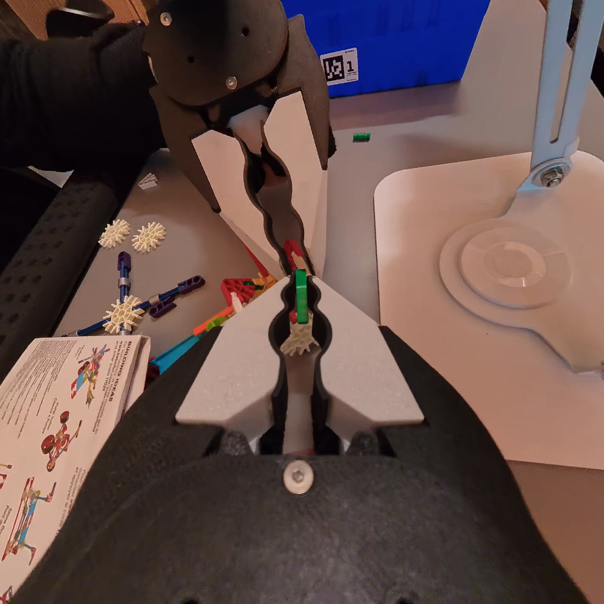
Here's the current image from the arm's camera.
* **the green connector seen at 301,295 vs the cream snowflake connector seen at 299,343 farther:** the cream snowflake connector
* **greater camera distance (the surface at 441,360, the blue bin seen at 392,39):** the blue bin seen at 392,39
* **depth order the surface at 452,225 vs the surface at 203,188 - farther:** the surface at 452,225
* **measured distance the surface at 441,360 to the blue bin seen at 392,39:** 12.4 inches
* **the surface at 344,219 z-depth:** 9.1 inches
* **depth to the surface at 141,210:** 12.1 inches
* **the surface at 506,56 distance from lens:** 10.9 inches
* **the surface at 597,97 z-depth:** 8.8 inches
